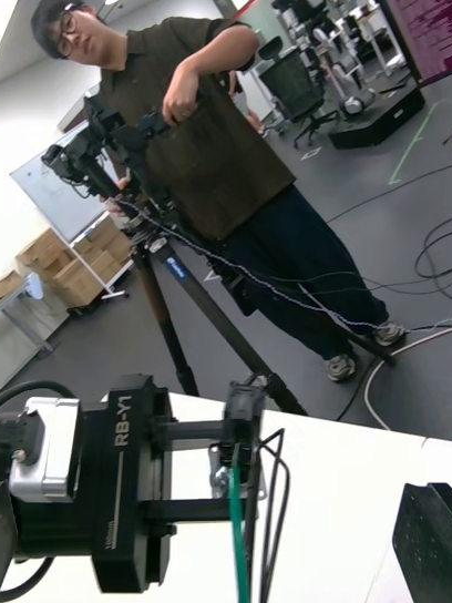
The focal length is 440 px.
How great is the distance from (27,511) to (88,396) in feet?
10.223

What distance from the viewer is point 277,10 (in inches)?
141.72

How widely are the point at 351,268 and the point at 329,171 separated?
8.437 ft

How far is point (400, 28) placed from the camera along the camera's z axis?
55.69 inches

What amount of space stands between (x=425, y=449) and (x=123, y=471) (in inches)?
16.75

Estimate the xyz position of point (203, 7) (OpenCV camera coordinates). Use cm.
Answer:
(-31.4, -409.8, 585.4)

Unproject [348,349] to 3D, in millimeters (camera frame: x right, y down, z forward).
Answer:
(510, 201, 1849)

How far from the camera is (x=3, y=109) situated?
4.634 meters

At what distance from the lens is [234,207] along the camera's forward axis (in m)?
1.288

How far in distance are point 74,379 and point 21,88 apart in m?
3.462

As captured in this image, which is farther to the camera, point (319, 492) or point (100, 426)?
point (319, 492)

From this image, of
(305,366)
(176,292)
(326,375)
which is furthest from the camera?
(176,292)

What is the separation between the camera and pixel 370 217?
9.023 feet

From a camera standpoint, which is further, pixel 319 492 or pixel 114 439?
pixel 319 492

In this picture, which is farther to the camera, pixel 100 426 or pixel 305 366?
pixel 305 366

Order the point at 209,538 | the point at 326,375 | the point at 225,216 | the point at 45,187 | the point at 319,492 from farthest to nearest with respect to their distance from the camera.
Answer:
the point at 45,187 → the point at 326,375 → the point at 225,216 → the point at 209,538 → the point at 319,492

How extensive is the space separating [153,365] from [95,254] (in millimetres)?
2158

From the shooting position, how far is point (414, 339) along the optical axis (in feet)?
5.720

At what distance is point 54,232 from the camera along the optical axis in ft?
14.440

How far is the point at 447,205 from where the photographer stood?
92.00 inches

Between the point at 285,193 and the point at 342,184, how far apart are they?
2.311 meters

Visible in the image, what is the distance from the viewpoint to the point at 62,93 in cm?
498.6

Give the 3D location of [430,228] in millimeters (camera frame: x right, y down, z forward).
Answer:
(1050, -374, 2257)
